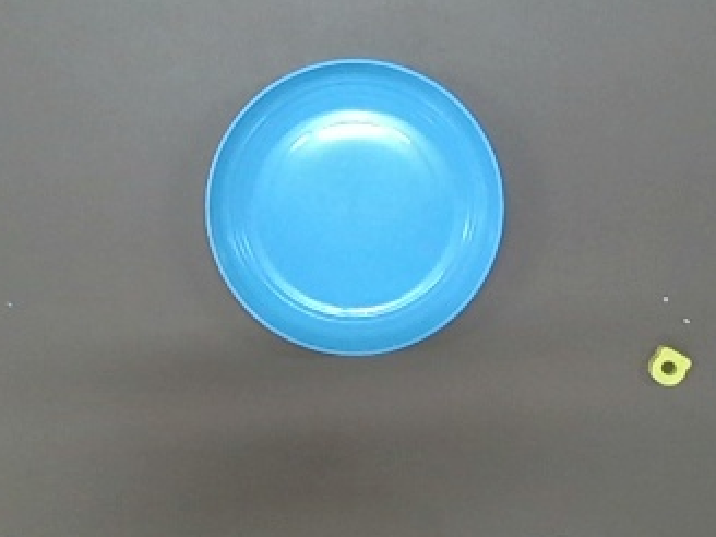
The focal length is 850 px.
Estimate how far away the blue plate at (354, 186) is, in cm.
56.7
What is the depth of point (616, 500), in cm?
60.8
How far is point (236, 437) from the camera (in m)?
0.605
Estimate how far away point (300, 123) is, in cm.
57.2
